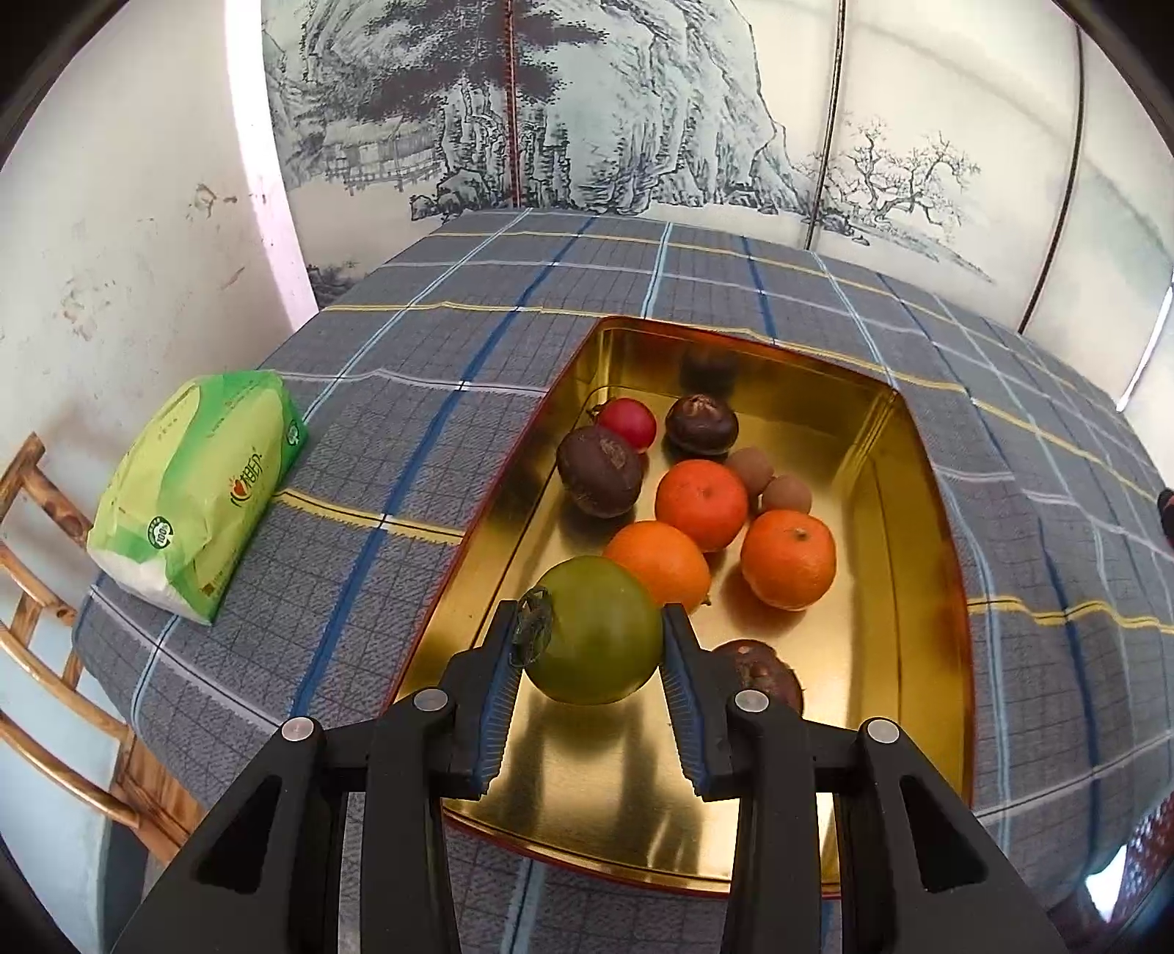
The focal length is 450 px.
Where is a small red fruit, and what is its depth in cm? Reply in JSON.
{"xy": [628, 424], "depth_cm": 21.0}
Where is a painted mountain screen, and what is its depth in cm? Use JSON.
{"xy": [588, 111], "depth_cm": 49.7}
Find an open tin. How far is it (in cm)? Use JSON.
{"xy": [947, 588], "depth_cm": 13.1}
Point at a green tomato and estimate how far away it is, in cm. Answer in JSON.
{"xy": [595, 630], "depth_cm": 10.4}
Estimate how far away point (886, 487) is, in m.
0.20
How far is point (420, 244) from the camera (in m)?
0.48
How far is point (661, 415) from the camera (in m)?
0.25
